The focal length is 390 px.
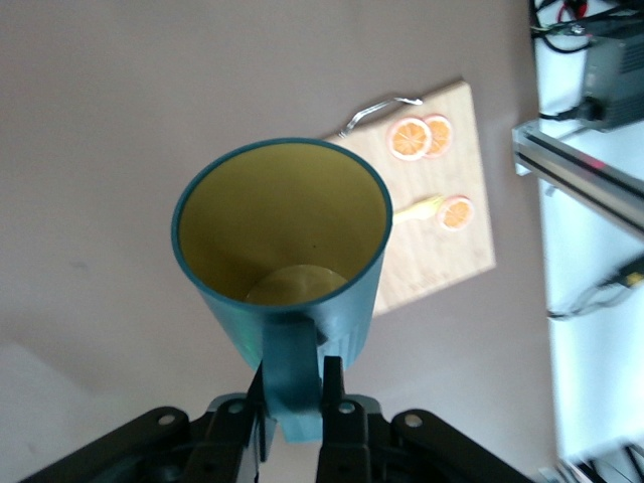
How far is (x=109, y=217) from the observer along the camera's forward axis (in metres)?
0.52

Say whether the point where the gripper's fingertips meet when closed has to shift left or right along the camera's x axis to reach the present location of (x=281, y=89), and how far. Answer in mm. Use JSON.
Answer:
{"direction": "left", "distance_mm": 43}

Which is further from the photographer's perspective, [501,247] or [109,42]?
[501,247]

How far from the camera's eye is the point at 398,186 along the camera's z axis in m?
0.56

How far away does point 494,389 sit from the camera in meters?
0.95

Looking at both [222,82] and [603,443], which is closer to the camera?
[222,82]

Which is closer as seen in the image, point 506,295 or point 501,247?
point 501,247

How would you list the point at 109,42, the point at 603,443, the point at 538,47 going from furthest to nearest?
the point at 603,443 → the point at 538,47 → the point at 109,42

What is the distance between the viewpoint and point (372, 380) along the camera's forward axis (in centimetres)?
82.9

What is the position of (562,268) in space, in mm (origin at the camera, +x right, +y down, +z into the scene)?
(460, 43, 749)

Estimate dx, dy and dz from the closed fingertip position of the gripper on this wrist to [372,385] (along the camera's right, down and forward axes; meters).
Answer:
(0.113, 0.240, 0.676)

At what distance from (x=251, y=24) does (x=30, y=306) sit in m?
0.51

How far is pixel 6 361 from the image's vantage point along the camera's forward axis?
0.62 meters

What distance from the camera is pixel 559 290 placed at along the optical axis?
2.575 ft

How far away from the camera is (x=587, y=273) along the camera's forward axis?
2.529 ft

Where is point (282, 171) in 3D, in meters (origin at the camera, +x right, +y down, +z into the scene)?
(-0.019, -0.034, 0.177)

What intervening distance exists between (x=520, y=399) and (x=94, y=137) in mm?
1080

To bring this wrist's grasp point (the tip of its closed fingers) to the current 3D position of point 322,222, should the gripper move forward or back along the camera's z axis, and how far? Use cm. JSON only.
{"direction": "forward", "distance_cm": 3.3}

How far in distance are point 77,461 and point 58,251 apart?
1.766 ft

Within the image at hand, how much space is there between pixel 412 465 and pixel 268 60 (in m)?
0.46

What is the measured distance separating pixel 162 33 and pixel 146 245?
277mm

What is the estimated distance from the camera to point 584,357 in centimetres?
94.3

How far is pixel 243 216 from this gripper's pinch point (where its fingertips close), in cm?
8.4

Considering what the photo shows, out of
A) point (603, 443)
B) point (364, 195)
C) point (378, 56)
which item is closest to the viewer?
point (364, 195)

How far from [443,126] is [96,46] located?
1.390ft

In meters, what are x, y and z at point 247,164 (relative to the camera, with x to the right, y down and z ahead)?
(-0.034, -0.035, 0.170)

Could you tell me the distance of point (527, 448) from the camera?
116.0cm
